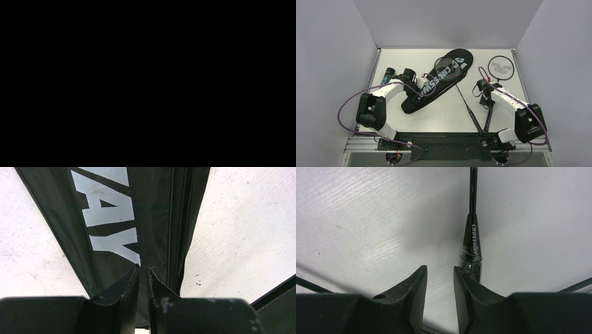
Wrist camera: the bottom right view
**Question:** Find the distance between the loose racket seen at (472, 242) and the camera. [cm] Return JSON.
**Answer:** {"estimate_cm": 15.5}

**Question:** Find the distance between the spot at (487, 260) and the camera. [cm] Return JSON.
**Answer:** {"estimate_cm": 19.3}

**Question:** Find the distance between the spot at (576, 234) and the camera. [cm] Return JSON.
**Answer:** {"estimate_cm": 19.5}

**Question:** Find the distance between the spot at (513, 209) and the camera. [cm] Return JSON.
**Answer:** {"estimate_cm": 16.7}

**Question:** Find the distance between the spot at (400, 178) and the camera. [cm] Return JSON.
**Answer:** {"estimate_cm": 13.8}

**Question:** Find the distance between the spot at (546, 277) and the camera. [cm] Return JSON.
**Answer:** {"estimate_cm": 22.3}

